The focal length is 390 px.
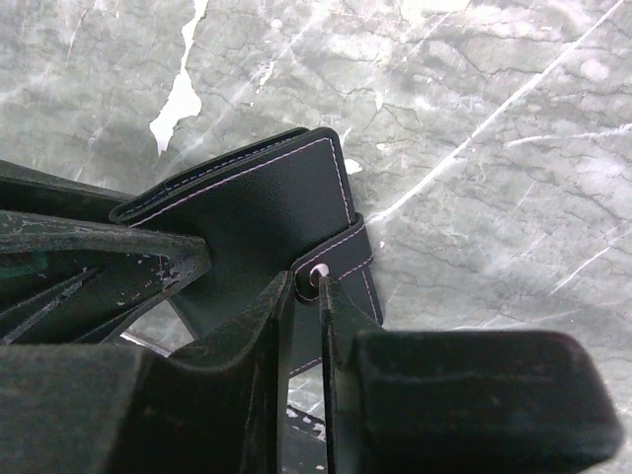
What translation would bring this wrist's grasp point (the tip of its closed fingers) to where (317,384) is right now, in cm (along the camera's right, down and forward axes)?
(0.0, 6.4, 5.8)

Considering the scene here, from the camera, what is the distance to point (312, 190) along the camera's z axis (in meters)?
0.14

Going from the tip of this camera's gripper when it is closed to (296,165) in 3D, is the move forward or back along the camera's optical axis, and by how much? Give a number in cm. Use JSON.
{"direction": "back", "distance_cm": 1.9}

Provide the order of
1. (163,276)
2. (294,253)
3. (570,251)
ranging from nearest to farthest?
(163,276) < (294,253) < (570,251)

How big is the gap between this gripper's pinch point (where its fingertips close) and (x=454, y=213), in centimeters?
6.8

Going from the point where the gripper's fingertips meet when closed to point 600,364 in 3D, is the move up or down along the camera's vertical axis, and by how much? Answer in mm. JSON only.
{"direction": "down", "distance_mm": 45}

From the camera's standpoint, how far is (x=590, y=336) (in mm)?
177

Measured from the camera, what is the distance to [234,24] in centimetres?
15.8

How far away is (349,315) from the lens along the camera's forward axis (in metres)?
0.10

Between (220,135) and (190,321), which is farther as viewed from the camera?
(220,135)

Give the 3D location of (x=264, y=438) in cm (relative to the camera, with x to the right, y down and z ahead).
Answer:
(-1.2, 4.0, 7.6)

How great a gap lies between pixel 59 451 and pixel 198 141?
0.533 feet

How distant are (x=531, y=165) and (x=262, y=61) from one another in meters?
0.12

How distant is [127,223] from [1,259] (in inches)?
1.26

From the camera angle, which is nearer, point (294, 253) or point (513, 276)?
point (294, 253)

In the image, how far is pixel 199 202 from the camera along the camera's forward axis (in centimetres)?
12.4

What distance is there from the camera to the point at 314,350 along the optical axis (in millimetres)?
177

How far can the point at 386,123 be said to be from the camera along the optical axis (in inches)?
6.35

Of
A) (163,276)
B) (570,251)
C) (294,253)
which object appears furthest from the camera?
(570,251)

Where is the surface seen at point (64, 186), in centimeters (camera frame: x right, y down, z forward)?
(-7.5, -1.4, 11.2)

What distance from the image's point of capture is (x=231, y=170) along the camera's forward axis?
0.12 metres

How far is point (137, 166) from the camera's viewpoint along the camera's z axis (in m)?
0.18

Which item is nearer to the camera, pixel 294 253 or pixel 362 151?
pixel 294 253

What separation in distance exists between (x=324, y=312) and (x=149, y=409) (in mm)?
70

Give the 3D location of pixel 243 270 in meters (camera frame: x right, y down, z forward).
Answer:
(-0.029, 0.013, 0.141)

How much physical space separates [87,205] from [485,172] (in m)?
0.15

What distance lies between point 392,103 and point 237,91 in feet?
0.22
